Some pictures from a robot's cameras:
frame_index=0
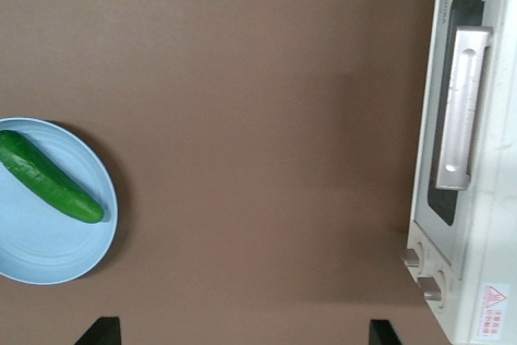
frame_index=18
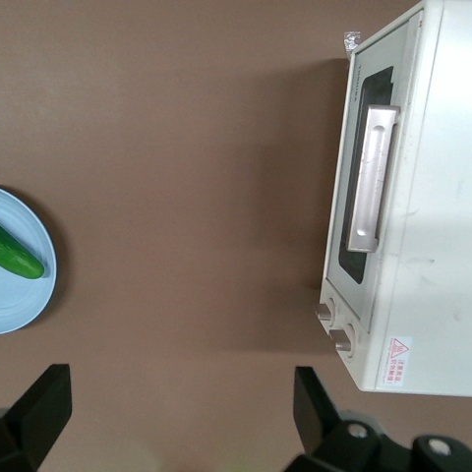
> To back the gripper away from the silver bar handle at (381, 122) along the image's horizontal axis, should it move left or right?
Left
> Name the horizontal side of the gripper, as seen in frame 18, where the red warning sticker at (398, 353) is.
Right
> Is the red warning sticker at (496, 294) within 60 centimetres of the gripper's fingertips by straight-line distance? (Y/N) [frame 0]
Y
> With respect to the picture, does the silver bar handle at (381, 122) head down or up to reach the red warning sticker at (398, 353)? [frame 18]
Down
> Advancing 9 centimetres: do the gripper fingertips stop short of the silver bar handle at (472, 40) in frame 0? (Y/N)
Y
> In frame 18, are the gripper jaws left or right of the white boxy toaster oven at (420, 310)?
Left
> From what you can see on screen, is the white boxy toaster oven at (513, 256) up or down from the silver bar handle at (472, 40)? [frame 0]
Down
